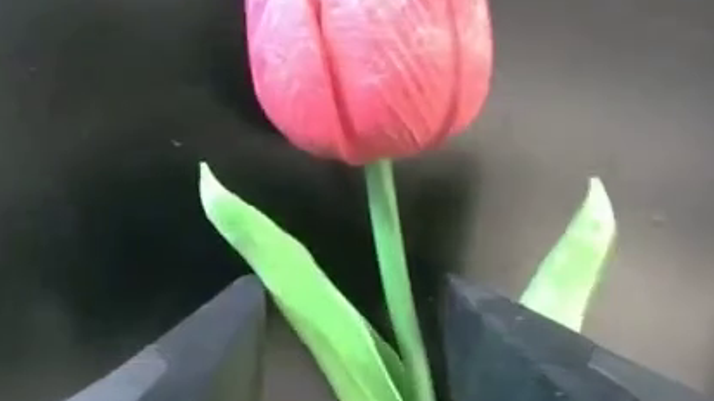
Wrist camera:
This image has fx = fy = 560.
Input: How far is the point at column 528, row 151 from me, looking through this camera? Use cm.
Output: 11.8 cm
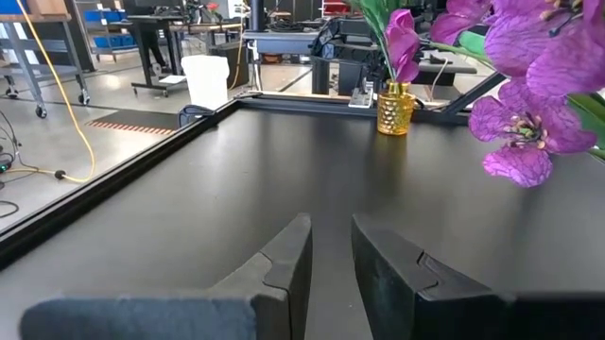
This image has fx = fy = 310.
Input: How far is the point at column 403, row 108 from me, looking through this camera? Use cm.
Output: 57.7 cm
